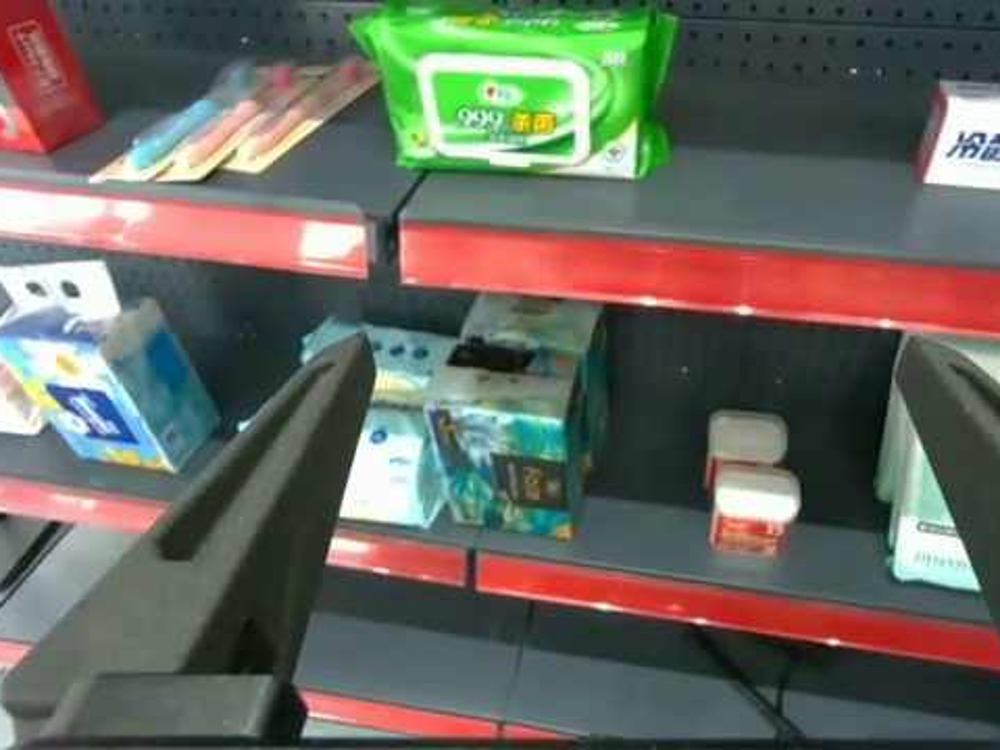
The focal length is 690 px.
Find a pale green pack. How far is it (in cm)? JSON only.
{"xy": [521, 86], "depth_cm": 44.6}
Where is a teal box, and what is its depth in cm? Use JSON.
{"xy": [105, 373], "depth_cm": 77.5}
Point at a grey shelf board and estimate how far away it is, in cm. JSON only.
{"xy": [786, 180], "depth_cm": 48.2}
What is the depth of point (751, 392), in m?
0.869
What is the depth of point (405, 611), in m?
1.157
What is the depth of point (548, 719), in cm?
101.9
